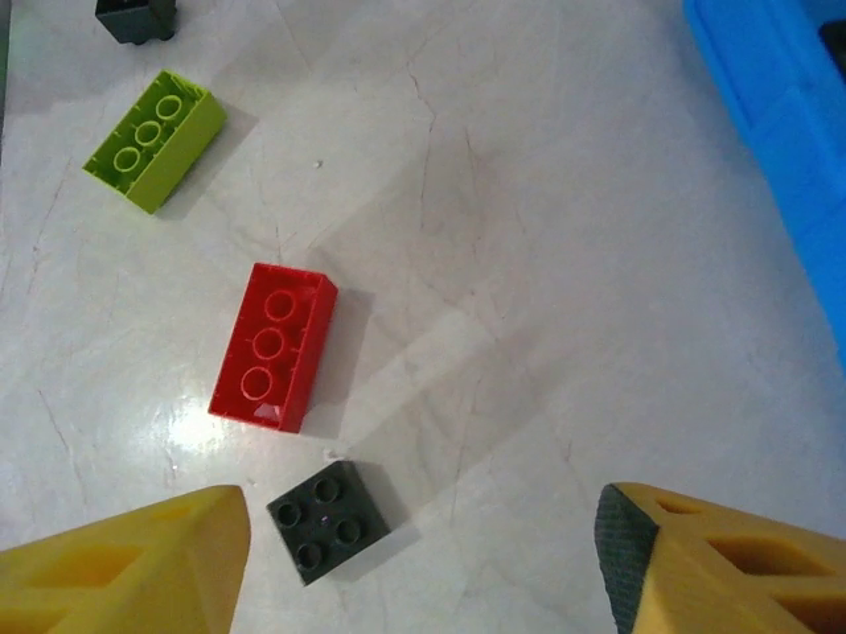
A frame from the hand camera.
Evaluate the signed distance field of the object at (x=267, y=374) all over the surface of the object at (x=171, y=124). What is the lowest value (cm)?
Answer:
7.4 cm.
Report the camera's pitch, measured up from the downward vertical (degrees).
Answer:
18°.
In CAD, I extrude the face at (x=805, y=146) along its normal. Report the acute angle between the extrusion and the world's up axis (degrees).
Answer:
89°.
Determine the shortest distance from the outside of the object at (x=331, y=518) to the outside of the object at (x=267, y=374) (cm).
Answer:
2.1 cm.
